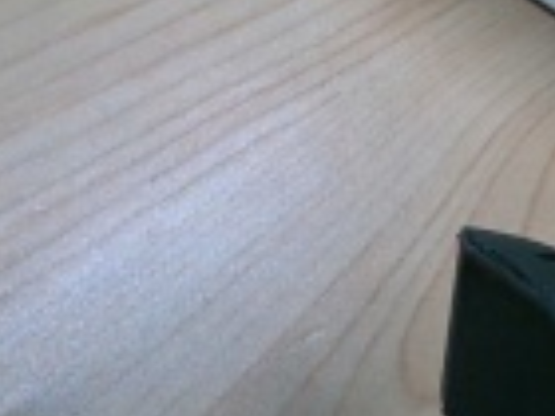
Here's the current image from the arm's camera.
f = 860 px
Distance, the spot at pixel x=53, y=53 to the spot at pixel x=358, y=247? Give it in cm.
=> I get 6.2 centimetres.
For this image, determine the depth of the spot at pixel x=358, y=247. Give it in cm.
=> 13.5 centimetres.
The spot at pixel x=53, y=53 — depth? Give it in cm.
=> It's roughly 14.8 centimetres from the lens.
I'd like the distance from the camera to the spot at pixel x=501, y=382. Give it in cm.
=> It's 9.0 centimetres away.
